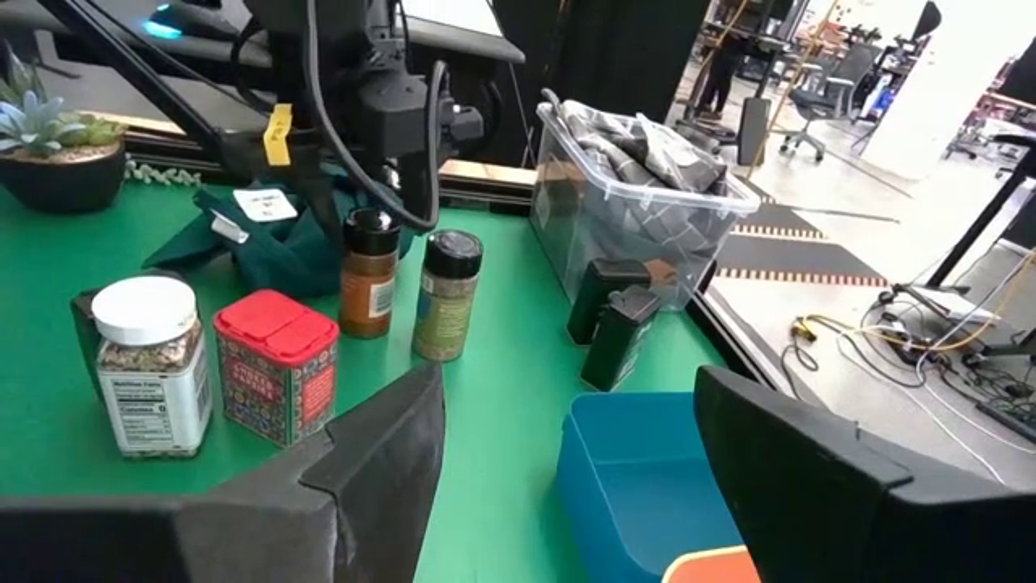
Q: Which is smaller in the real world: the black cap seen at 450,248 or the red-capped spice box seen at 275,337?
A: the black cap
Q: right or left: where does the black cap seen at 450,248 have to go to get to the white-capped jar?
A: left
Q: I need the red-capped spice box seen at 275,337 at the black cap seen at 450,248. Do I move it left or right in the picture?
A: right
Q: Which way in the image, up or down, should the robot move the black cap seen at 450,248 to put it at the red-capped spice box seen at 275,337?
A: down
Q: Ignoring horizontal offset, is the black cap seen at 450,248 down or up from the white-capped jar in the frame?
A: up
